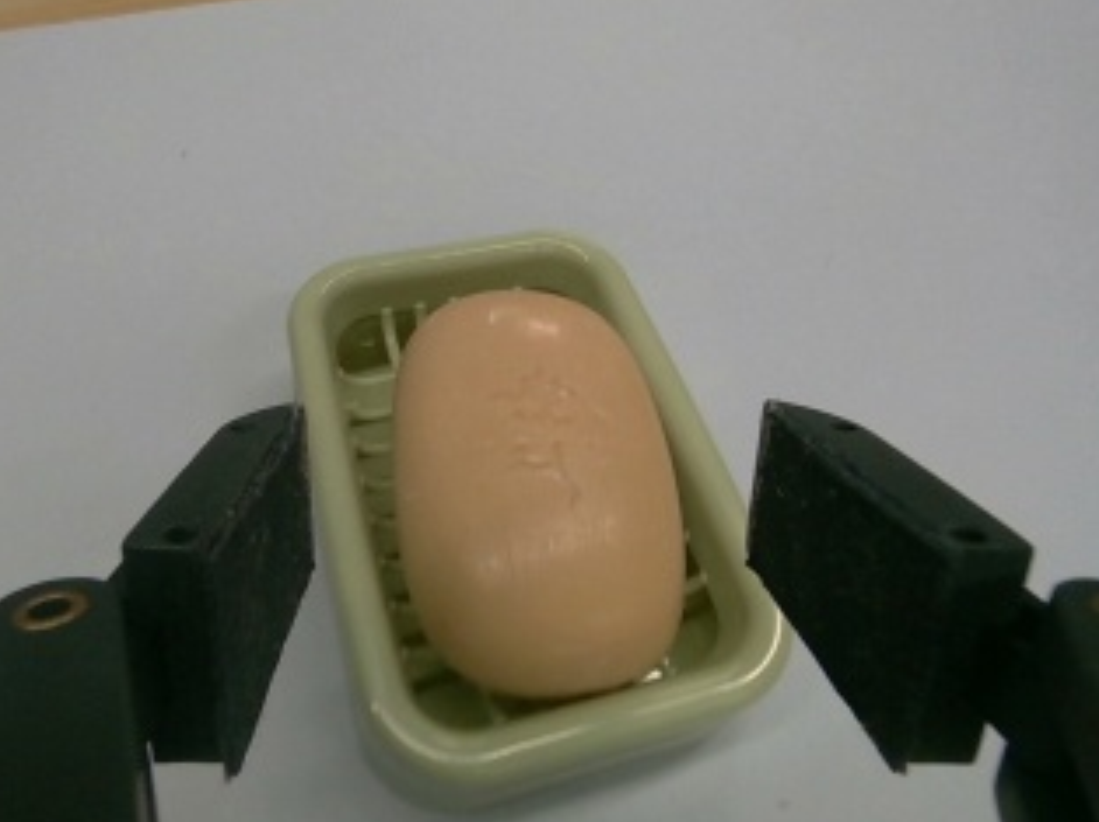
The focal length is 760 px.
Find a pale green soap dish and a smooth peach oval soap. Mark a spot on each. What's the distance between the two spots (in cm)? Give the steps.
Pale green soap dish: pixel (470, 746), depth ≈ 12.9 cm
Smooth peach oval soap: pixel (537, 491), depth ≈ 13.9 cm
Gap across the image ≈ 4.4 cm
Depth gap = 13.9 - 12.9 = 1.0 cm
Total distance = sqrt(gap across the image^2 + depth gap^2) = sqrt(4.4^2 + 1.0^2) = 4.5 cm
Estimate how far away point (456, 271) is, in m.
0.191
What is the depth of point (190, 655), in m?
0.067
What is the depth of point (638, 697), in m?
0.134
